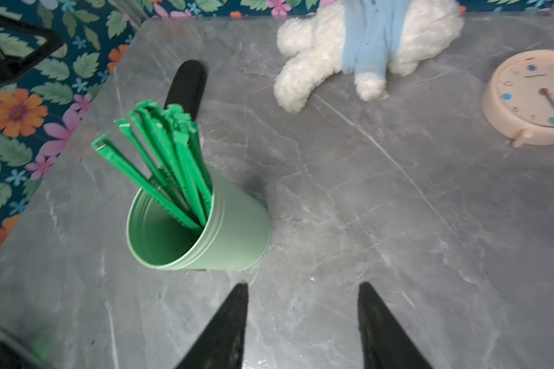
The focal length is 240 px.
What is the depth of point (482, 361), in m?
0.258
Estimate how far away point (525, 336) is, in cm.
25.7
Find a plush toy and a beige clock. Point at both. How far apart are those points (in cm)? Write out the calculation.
Plush toy: at (393, 29), depth ≈ 33.0 cm
Beige clock: at (546, 99), depth ≈ 31.4 cm
Difference in the image plane ≈ 21.5 cm
Depth difference = 33.0 - 31.4 = 1.6 cm
Distance = √(difference in the image plane² + depth difference²) = √(21.5² + 1.6²) = 21.6 cm
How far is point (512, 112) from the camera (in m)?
0.318
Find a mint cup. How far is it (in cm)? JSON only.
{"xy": [230, 246], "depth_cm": 27.8}
